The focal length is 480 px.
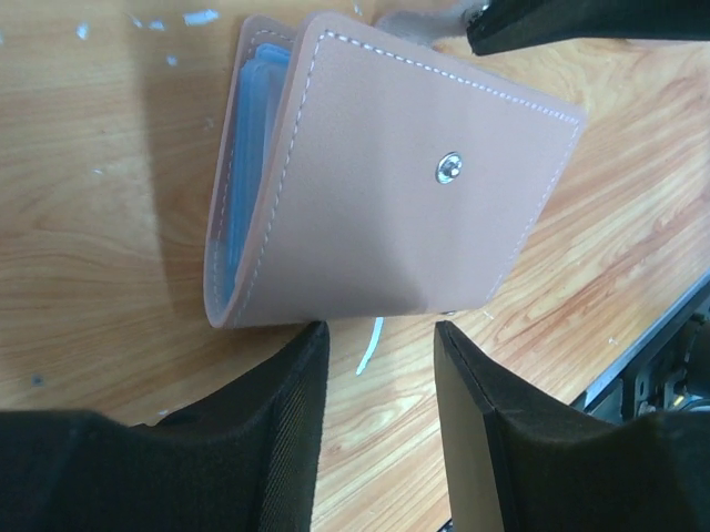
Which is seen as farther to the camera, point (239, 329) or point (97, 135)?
point (239, 329)

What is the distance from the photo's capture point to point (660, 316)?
1.141 feet

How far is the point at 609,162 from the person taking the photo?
25.8 centimetres

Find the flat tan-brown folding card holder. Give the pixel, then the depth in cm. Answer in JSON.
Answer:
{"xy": [384, 211], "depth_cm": 12.0}

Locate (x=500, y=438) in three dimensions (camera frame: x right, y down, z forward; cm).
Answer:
(2.0, 2.4, 6.5)

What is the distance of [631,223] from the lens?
288 mm

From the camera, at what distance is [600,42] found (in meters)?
0.23

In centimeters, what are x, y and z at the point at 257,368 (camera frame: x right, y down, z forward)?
(-2.1, 2.2, 10.5)

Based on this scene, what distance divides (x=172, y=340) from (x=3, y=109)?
6.2 cm

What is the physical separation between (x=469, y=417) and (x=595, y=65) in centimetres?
22.0

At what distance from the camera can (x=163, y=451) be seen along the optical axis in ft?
0.15

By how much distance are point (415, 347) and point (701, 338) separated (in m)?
0.30

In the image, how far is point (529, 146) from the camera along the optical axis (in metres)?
0.13

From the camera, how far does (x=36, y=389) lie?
110 millimetres

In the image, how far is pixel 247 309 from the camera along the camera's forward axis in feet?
0.38

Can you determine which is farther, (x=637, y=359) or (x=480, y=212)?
(x=637, y=359)

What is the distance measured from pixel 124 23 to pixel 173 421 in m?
0.09

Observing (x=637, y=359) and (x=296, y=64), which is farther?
(x=637, y=359)
